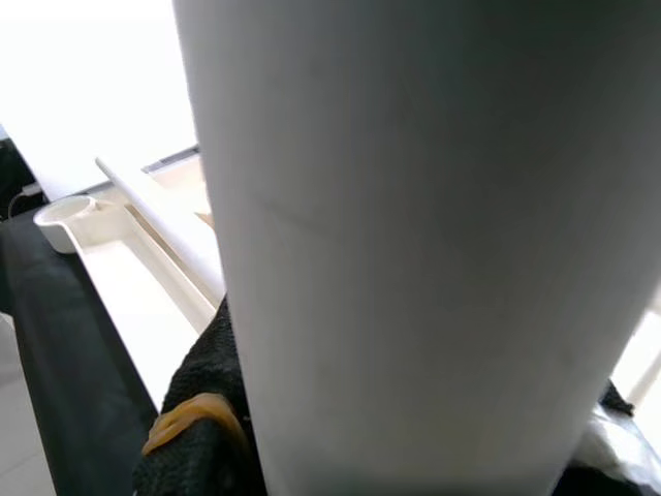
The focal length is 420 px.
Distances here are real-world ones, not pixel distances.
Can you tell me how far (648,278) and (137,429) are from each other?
0.813ft

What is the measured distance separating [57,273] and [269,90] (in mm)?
405

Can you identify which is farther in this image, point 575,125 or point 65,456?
point 65,456

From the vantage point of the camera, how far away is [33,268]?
377 mm

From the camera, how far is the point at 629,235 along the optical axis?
0.145 feet

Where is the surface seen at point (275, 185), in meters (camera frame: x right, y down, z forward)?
(-0.006, -0.006, 0.046)

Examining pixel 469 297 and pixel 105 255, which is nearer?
pixel 469 297

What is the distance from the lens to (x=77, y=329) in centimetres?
30.2

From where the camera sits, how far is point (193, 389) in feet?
0.208

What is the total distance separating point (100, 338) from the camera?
0.290 m

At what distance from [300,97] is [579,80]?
0.084 feet

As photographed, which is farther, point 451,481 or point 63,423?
point 63,423

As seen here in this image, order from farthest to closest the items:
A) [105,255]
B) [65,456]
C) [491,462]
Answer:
1. [105,255]
2. [65,456]
3. [491,462]

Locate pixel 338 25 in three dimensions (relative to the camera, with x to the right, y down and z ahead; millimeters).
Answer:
(1, -20, 37)

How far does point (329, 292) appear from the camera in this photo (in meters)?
0.048

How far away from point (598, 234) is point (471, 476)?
4.0cm

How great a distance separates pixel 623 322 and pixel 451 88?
39mm

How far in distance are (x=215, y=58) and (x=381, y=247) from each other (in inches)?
1.06

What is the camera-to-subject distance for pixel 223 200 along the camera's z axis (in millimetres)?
53

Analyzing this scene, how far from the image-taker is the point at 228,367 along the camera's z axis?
6.5 cm

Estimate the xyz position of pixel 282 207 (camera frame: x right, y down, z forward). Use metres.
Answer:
(-0.005, -0.004, 0.046)

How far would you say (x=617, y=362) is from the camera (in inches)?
2.31

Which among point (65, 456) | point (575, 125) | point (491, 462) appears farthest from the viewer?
point (65, 456)
